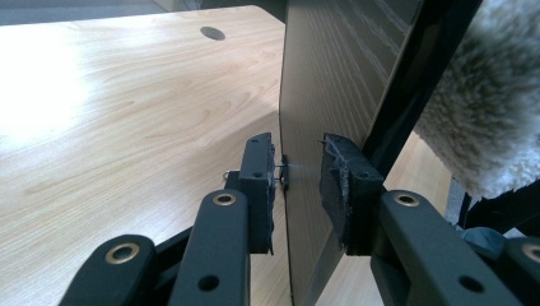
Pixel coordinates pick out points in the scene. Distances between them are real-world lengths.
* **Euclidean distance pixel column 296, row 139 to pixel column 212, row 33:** 373 millimetres.
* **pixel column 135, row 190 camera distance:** 268 millimetres.
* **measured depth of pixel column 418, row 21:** 62 millimetres.
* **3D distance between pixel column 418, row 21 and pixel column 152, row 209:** 260 millimetres.
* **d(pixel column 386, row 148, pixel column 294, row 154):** 181 millimetres.
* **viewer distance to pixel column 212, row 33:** 535 millimetres.
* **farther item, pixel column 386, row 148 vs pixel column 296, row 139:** Pixel column 296, row 139.
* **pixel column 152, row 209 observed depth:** 261 millimetres.
